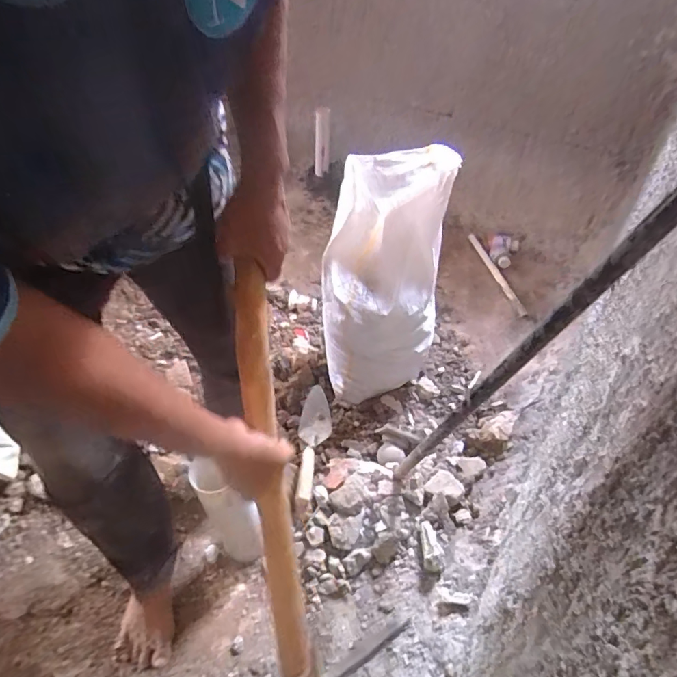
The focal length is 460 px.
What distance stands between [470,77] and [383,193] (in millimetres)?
714

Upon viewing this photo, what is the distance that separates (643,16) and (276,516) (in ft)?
4.605

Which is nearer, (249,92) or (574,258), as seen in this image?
(249,92)

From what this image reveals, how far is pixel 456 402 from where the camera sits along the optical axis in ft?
3.986

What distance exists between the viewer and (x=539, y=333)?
563 millimetres

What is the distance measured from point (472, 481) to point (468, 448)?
0.082 m

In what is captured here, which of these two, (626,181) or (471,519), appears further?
(626,181)

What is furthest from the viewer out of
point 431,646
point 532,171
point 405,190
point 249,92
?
point 532,171

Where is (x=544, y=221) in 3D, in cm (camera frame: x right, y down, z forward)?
(70.2, -39.9, 158.0)

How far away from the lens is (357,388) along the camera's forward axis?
117.7 cm

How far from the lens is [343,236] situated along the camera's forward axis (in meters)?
1.044

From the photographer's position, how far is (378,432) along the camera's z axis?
45.02 inches

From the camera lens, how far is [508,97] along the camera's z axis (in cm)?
141.2

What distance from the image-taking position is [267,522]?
605 millimetres

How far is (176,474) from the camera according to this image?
3.426 feet

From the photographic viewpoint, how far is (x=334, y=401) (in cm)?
120.9

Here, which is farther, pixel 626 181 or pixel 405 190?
pixel 626 181

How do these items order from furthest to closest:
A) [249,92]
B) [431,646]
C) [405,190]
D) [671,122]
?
[671,122]
[405,190]
[431,646]
[249,92]

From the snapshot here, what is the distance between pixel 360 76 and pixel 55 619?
1.686 meters

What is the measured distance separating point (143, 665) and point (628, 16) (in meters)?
1.761

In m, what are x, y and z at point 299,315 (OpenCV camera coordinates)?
(-0.117, -0.068, 1.384)

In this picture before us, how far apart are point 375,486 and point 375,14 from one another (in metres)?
1.390

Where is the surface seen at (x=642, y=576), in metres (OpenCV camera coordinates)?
(0.177, 0.139, 0.270)
